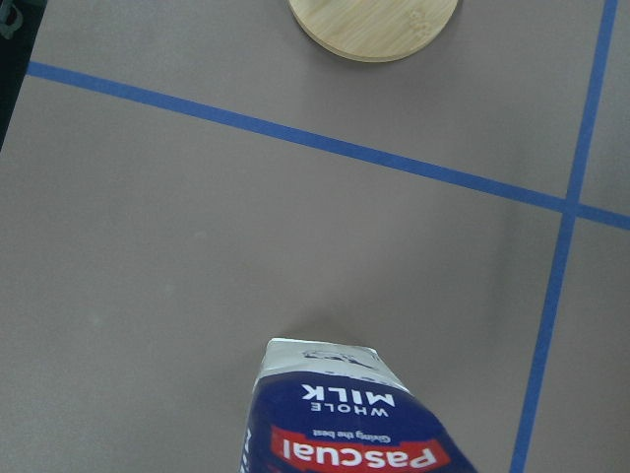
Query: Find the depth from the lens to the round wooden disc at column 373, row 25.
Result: 0.325 m
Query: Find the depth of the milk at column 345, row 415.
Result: 0.171 m
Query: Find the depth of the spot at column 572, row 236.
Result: 0.329 m
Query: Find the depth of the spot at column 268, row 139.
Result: 0.323 m
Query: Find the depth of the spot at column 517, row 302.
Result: 0.324 m
